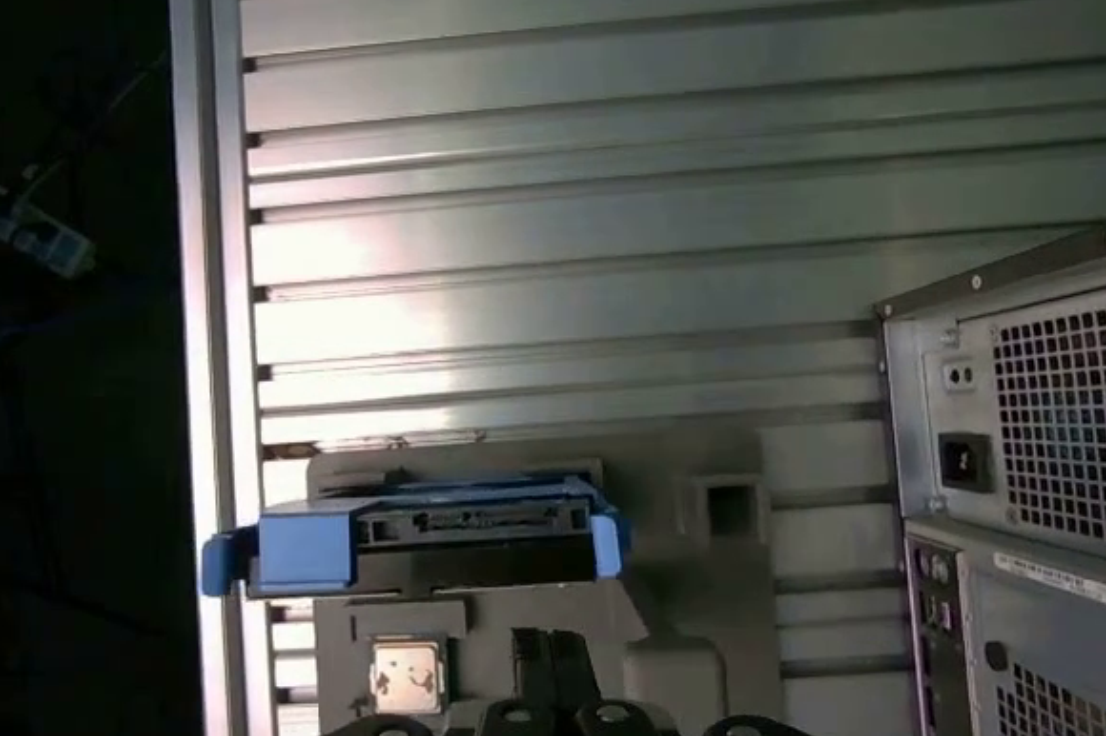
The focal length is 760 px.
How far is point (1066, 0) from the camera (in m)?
0.366
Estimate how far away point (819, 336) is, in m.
0.364
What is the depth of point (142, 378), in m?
1.225
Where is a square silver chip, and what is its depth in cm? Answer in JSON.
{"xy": [407, 666], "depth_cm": 34.5}
